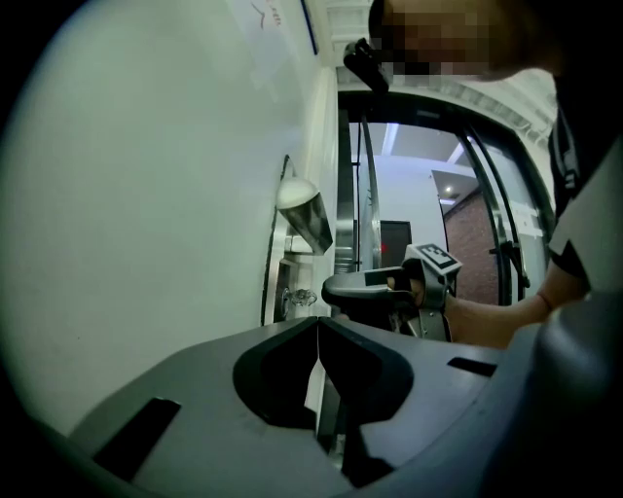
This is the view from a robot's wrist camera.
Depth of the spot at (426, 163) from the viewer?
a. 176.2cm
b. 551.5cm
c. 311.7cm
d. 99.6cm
c
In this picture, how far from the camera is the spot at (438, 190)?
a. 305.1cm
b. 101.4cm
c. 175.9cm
a
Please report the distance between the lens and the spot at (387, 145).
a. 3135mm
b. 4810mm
a
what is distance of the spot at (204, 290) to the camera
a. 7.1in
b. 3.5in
b
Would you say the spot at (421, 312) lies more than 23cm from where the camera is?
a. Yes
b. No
b
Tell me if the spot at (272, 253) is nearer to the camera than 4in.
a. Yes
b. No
b
